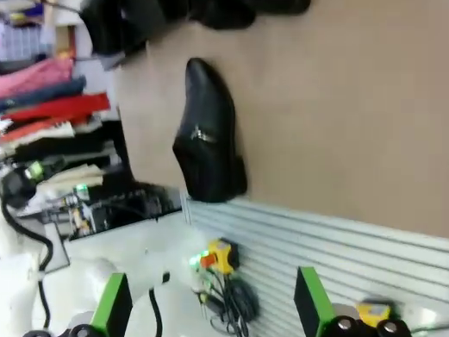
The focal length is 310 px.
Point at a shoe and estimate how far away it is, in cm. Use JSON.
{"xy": [204, 147], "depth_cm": 50.7}
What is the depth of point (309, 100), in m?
0.392
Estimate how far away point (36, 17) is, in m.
3.712
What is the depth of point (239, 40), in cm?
47.1
